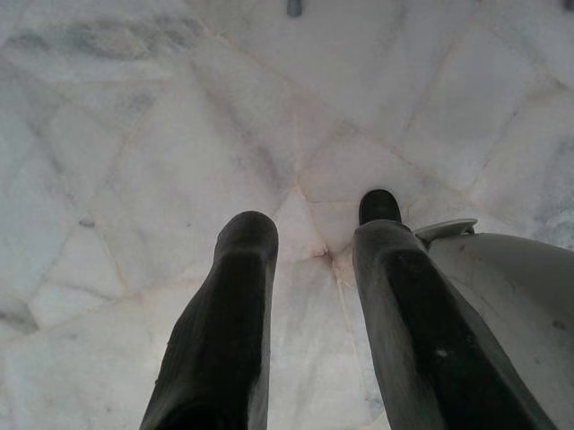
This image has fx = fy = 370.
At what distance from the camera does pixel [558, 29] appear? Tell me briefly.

59.4 cm or so.

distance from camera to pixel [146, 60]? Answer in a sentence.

It's roughly 65.6 cm from the lens.

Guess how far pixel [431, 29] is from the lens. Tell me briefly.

Around 60.9 cm.

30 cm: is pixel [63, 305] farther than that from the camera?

yes

